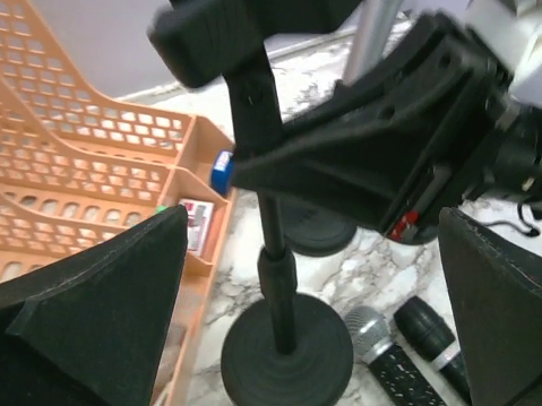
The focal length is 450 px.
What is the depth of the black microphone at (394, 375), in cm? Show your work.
Actual size ≈ 3.7 cm
Endpoints: (381, 386), (412, 363)
Apparent size = √((412 - 381)² + (386 - 363)²) = 39 px
Depth = focal length × actual size / apparent size = 450 × 3.7 / 39 = 42.7 cm
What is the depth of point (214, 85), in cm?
69.1
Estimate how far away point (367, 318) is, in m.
0.442
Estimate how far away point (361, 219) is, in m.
0.231
